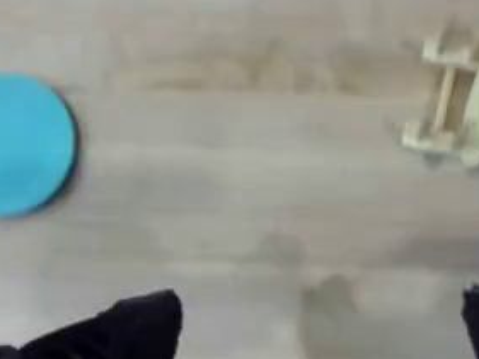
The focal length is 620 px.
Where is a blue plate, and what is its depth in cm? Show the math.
Location: (5, 128)
Endpoints: (5, 75), (5, 216)
Apparent span = 216 - 75 = 141 px
Real span ~ 11.3 cm
Distance from the camera = focal length * real span / apparent span = 620 * 11.3 / 141 = 49.7 cm
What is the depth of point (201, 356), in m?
0.48
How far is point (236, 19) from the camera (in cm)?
49.4
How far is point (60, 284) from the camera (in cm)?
49.0
